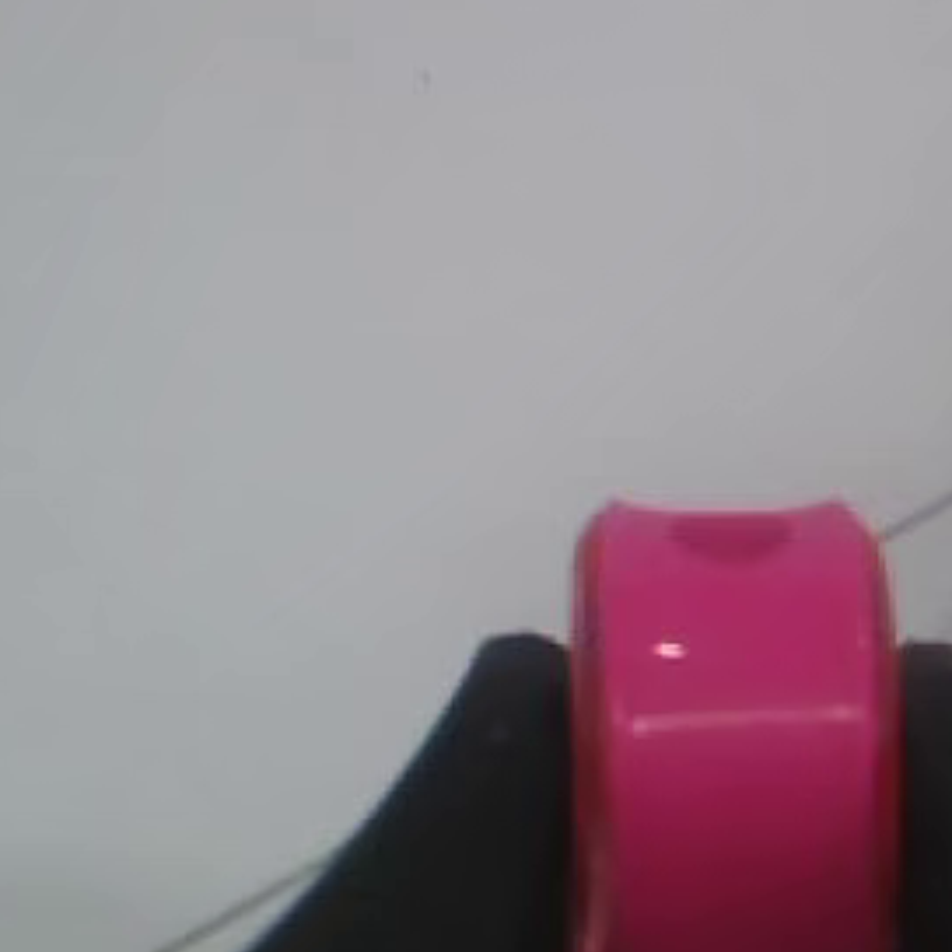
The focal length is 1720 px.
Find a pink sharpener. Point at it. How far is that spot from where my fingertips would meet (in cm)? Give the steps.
Where the fingertips would meet: at (727, 768), depth ~ 12.0 cm
Pink sharpener: at (733, 635), depth ~ 10.3 cm
Ahead = object depth - fingertip depth = 10.3 - 12.0 = -1.7 cm
Right of the fingertips ~ 0.0 cm
Down from the fingertips ~ -1.3 cm
Straight-line distance = sqrt(ahead**2 + right**2 + down**2) = sqrt((-1.7)**2 + 0.0**2 + (-1.3)**2) = 2.1 cm
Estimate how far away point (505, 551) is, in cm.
51.3
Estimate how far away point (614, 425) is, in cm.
54.0
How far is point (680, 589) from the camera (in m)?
0.11
